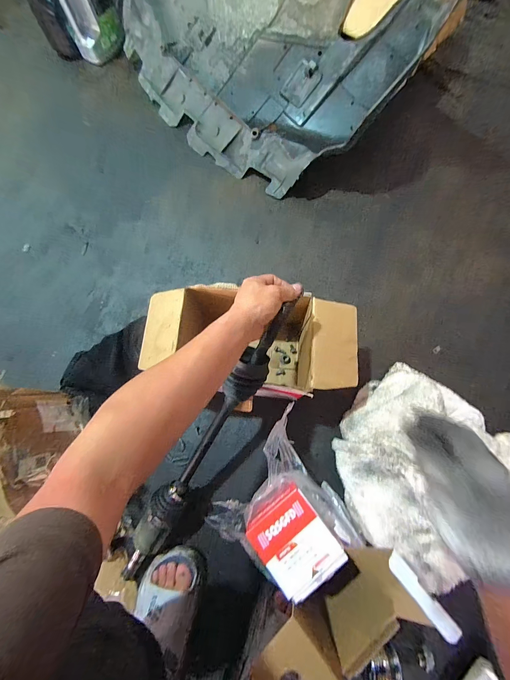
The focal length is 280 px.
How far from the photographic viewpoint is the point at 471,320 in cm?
74.7

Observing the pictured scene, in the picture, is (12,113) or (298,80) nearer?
(298,80)

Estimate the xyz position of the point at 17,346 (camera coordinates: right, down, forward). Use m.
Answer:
(-0.680, 0.020, 0.805)

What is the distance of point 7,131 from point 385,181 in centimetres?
139.4

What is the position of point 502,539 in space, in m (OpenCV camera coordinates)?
(0.222, 0.179, 0.252)

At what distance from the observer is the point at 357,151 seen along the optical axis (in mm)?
964

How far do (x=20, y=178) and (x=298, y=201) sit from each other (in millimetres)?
951

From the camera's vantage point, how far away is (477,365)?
72.6 centimetres

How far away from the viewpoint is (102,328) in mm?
789

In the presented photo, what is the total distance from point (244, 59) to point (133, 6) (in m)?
0.477

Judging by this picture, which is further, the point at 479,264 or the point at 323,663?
the point at 479,264

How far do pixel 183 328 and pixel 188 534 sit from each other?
476mm

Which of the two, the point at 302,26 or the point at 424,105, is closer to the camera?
the point at 302,26

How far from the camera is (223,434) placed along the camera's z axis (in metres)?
0.712

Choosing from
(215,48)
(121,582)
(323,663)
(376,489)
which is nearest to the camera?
(323,663)

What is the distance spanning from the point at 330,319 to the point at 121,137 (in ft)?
3.321

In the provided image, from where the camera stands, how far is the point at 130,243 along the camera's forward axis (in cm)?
86.2

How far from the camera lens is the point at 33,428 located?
1.789 feet

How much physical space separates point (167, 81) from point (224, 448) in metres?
1.238

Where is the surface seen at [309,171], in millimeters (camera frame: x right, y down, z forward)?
(163, -501, 835)

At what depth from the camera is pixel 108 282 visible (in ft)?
2.736

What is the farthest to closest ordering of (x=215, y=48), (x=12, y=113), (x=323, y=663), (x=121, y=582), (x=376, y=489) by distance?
(x=12, y=113) → (x=215, y=48) → (x=121, y=582) → (x=376, y=489) → (x=323, y=663)

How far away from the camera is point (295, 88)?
2.867 ft
